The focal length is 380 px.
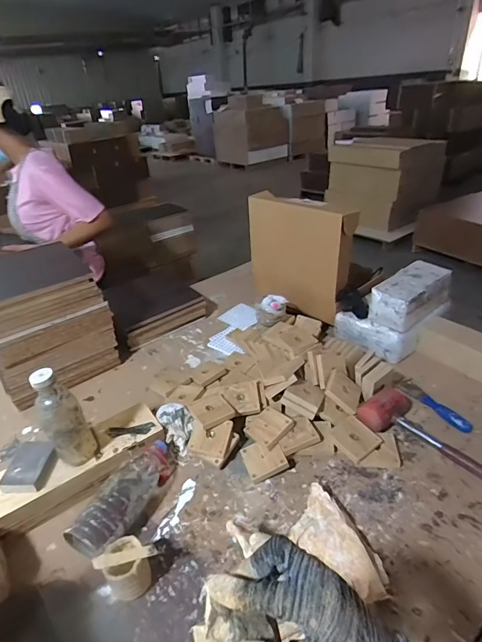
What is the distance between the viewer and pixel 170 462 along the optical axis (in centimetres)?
83.6

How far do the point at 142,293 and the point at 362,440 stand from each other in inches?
35.72

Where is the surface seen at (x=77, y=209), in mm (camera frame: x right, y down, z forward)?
(-610, -417, 1425)

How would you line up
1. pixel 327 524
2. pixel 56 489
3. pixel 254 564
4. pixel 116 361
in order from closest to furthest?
1. pixel 254 564
2. pixel 327 524
3. pixel 56 489
4. pixel 116 361

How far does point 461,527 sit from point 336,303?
24.91 inches

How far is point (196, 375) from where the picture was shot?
1044 millimetres

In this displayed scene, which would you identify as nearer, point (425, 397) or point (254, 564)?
point (254, 564)

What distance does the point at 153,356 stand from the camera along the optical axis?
1163 millimetres

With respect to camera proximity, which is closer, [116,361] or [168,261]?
[116,361]

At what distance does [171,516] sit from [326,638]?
525mm

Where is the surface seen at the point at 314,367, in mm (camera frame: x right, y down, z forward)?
(178, 113, 929)

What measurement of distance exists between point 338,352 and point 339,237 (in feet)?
1.012

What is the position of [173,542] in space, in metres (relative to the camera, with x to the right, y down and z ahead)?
(-0.121, 0.397, 0.684)

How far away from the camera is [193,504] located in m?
0.748

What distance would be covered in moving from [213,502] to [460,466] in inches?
19.34

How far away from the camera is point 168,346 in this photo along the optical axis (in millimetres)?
1212

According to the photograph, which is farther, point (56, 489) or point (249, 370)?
point (249, 370)

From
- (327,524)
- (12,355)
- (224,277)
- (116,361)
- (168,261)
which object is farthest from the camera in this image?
(168,261)

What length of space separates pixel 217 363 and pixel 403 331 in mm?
526

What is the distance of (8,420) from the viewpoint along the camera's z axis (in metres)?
0.955

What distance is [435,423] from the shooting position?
0.867 m

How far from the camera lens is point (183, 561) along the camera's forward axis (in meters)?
0.660

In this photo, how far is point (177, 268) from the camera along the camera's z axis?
7.740 feet
